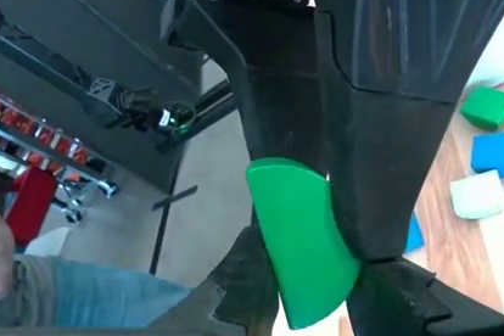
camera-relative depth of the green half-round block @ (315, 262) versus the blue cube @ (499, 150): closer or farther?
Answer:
closer
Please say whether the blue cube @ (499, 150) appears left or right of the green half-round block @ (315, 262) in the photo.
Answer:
right
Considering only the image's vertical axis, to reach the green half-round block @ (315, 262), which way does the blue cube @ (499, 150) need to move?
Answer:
down
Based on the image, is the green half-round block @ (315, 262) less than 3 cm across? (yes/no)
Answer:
yes
